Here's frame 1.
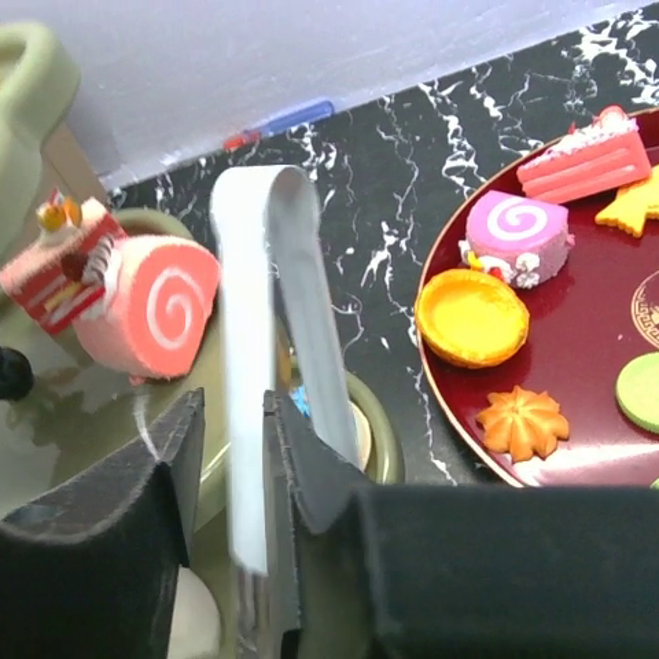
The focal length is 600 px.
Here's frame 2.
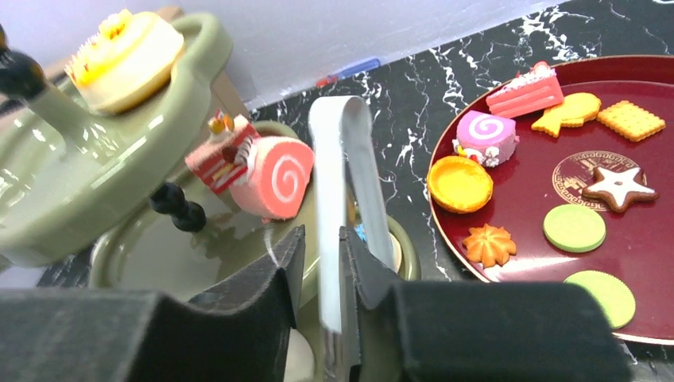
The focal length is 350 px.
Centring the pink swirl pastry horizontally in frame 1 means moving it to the left.
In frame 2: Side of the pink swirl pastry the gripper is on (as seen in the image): left
